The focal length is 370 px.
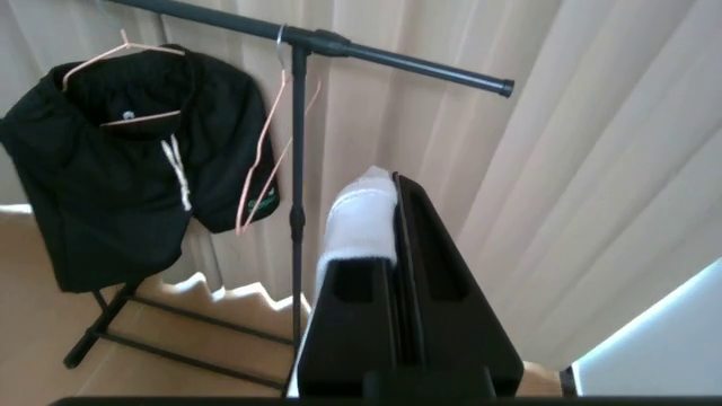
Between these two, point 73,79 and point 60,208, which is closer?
point 73,79

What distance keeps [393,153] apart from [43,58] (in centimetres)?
93.3

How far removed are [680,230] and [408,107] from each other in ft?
2.37

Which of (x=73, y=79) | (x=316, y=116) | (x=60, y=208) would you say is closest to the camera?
(x=73, y=79)

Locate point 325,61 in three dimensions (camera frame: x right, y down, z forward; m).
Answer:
(-0.070, -0.301, 0.780)

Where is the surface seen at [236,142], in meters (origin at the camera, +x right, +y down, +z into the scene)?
(-0.275, -0.137, 0.828)

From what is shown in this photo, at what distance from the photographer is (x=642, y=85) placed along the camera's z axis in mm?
676

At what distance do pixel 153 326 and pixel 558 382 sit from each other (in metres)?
1.61

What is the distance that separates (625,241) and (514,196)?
1.041ft

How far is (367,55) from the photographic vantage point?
19.95 inches

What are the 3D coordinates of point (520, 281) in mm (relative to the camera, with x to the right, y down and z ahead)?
(502, 242, 1133)

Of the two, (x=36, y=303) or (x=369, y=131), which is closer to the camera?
(x=369, y=131)

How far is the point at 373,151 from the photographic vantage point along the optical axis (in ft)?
3.20

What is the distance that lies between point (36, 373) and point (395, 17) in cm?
158.8

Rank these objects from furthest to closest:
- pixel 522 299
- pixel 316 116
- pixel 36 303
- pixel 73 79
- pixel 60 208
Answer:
1. pixel 36 303
2. pixel 522 299
3. pixel 316 116
4. pixel 60 208
5. pixel 73 79

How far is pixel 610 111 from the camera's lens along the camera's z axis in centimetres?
72.4

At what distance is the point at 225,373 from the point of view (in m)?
1.32

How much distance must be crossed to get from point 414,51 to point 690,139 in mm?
579

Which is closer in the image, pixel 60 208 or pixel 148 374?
pixel 60 208

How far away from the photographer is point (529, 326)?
1280 millimetres

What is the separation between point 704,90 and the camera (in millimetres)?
660

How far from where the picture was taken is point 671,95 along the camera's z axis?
2.223 ft

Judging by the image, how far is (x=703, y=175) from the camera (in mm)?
772
